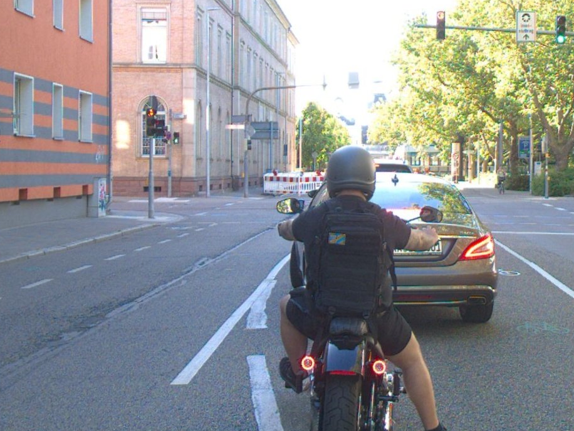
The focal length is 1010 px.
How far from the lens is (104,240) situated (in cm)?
2278

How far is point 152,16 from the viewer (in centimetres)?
4895

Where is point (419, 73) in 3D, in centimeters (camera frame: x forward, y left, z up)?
(7572, -1001, 1022)

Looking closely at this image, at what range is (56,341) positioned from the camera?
9442mm

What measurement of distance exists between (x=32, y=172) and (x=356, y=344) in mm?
21285

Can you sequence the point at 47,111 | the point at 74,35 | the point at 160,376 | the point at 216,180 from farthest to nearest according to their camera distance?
the point at 216,180 → the point at 74,35 → the point at 47,111 → the point at 160,376

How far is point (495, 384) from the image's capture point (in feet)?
23.5

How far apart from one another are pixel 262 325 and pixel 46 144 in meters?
17.3

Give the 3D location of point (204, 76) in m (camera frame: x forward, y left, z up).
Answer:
(51.39, 4.11, 6.67)

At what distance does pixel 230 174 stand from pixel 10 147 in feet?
122

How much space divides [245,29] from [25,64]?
40918 millimetres

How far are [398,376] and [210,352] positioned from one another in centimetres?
414

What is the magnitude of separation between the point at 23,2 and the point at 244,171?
128 ft

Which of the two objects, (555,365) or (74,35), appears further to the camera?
(74,35)

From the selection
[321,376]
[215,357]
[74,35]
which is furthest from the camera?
[74,35]

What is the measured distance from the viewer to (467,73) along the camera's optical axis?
2690 inches

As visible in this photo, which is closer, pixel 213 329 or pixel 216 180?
pixel 213 329

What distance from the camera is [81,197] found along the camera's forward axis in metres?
30.0

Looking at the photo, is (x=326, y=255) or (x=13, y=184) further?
(x=13, y=184)

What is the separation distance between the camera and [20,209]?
24.9m

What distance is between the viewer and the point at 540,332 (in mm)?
9264

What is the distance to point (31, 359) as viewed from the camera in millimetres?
8771

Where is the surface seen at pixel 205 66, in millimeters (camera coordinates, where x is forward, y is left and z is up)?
(51784, 4119, 7205)
